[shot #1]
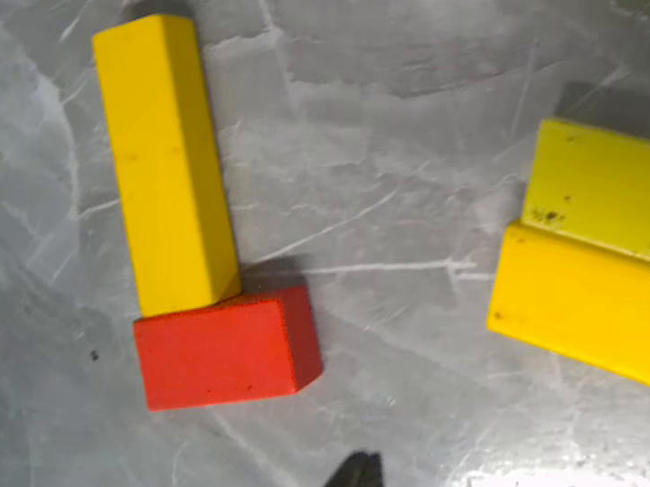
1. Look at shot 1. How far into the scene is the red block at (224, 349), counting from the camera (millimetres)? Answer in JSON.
{"estimate_mm": 223}
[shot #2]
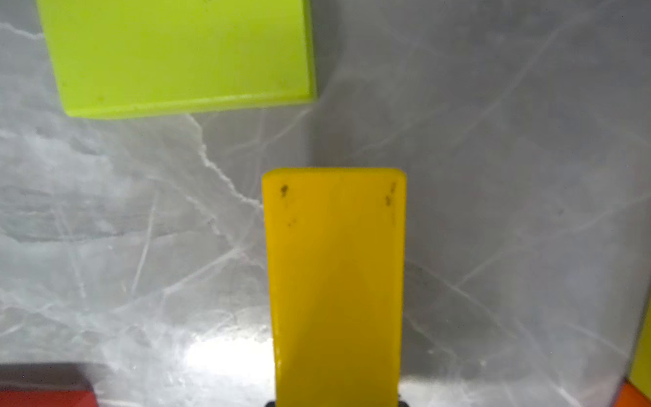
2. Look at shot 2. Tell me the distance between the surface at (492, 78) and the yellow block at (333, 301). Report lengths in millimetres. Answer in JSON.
{"estimate_mm": 68}
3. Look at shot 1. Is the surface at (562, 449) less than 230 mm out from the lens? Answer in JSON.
{"estimate": true}
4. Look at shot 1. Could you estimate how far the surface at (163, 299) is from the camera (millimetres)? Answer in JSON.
{"estimate_mm": 235}
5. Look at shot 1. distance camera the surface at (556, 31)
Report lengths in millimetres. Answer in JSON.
{"estimate_mm": 161}
